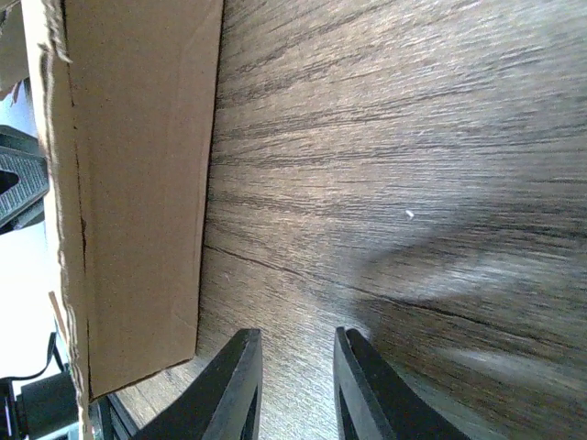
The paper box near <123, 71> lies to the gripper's left.
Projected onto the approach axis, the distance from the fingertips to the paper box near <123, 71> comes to 2.1 inches.
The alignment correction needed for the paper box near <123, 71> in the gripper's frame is 2.2 inches left and 2.6 inches up.
